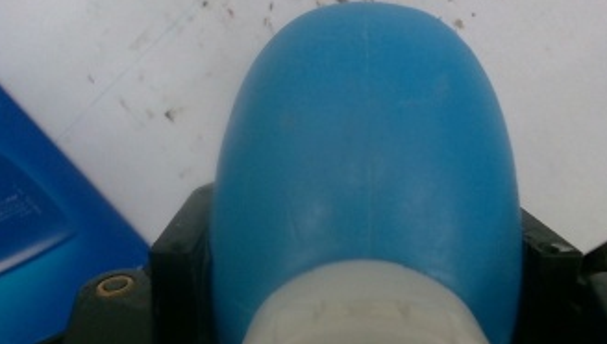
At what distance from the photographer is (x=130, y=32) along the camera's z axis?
0.26 metres

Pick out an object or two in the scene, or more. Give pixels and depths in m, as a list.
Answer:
- blue bottle [367,165]: 0.073 m

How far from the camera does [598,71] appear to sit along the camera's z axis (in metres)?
0.25

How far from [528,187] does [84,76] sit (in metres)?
0.31

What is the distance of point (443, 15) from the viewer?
0.25 m

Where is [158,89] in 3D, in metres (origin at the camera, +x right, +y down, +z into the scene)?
(-0.098, -0.055, 0.271)

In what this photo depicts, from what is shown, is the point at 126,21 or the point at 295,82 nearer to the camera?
the point at 295,82

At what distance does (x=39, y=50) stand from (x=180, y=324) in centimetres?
27.1

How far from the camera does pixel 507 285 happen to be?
0.253 feet

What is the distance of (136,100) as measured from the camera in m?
0.27

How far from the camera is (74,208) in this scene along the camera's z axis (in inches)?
10.27

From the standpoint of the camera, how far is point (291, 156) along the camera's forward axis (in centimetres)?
7.6

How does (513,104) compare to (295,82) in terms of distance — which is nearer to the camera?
(295,82)

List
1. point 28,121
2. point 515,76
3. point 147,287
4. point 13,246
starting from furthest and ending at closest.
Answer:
point 28,121 → point 515,76 → point 13,246 → point 147,287

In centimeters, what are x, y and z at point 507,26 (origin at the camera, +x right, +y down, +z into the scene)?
(12.5, -8.9, 24.7)

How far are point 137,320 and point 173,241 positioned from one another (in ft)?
0.06

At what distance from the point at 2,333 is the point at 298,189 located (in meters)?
0.18

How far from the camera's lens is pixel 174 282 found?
75 mm
